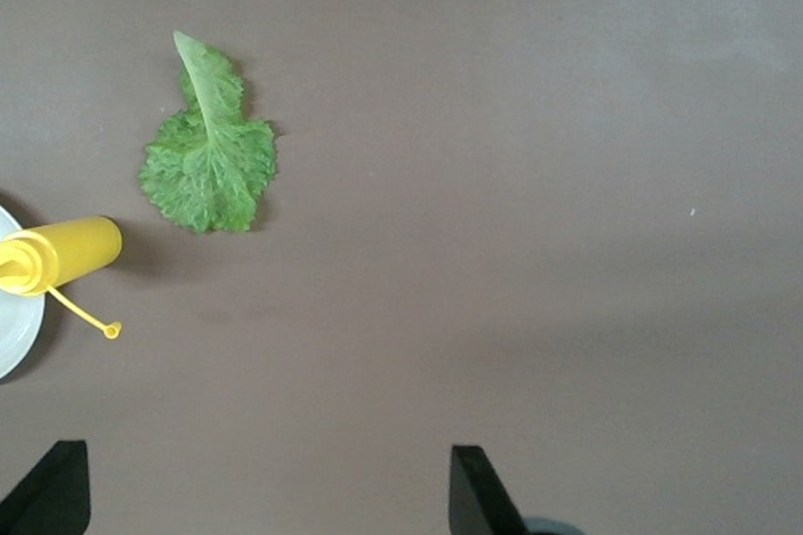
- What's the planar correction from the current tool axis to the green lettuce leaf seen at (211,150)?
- 8 centimetres to the left, 9 centimetres up.
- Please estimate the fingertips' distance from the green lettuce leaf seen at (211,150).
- 40 centimetres.
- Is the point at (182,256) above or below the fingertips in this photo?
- Above.
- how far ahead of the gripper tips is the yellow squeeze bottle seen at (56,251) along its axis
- 28 centimetres.
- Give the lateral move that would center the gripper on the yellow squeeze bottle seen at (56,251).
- 17 centimetres to the left.
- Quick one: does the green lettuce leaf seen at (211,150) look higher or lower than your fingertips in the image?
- Higher.
